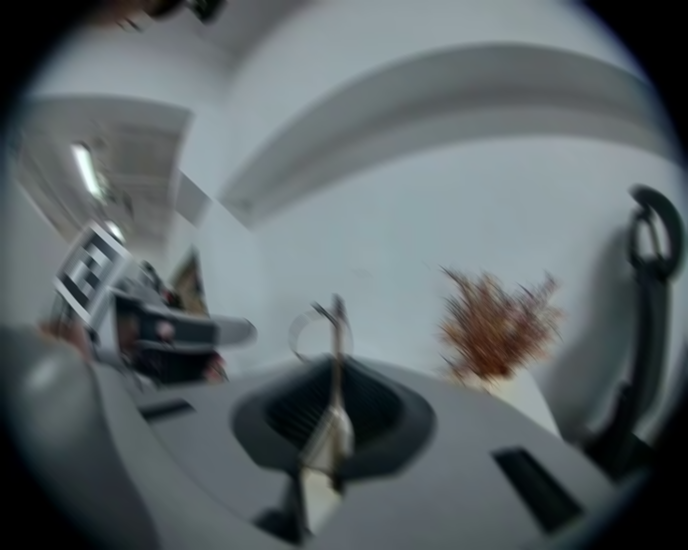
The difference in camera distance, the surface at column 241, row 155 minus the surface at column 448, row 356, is four inches.
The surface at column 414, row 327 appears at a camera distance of sixteen inches.
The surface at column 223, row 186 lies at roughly twenty-one inches from the camera.
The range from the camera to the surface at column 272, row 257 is twenty-six inches.
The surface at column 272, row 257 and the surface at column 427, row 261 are twenty-three inches apart.
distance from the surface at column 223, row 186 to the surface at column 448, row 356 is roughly thirty-nine inches
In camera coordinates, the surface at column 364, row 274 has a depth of eighteen inches.
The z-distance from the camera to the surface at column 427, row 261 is fourteen inches.
